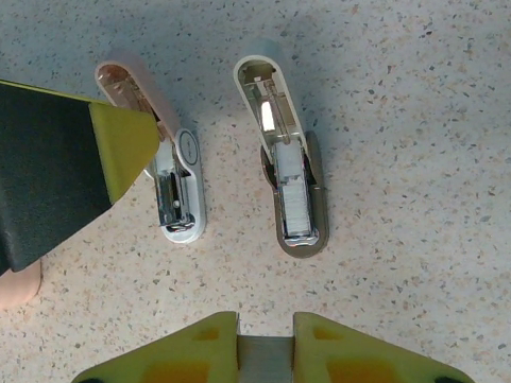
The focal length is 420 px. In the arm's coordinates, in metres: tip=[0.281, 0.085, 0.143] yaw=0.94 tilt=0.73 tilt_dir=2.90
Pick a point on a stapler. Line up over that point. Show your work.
Stapler: at (125, 81)
Going straight down, the gripper lands at: (266, 334)
Error right in the image ≈ -0.102 m
Error up in the image ≈ 0.110 m
Image right, in the arm's axes = (cos(yaw), sin(yaw)) = (cos(0.94), sin(0.94)) = (0.590, 0.808)
Image up, in the arm's axes = (-sin(yaw), cos(yaw)) = (-0.808, 0.590)
Move = error right * image right + error up * image up = -0.102 * (0.590, 0.808) + 0.110 * (-0.808, 0.590) = (-0.149, -0.018) m
Target = tip + move = (0.281, 0.085) + (-0.149, -0.018) = (0.132, 0.067) m
Length of the move = sqrt((-0.149)^2 + (-0.018)^2) = 0.150 m
Lined up already (within 0.02 m)? 0.150 >= 0.02, so no
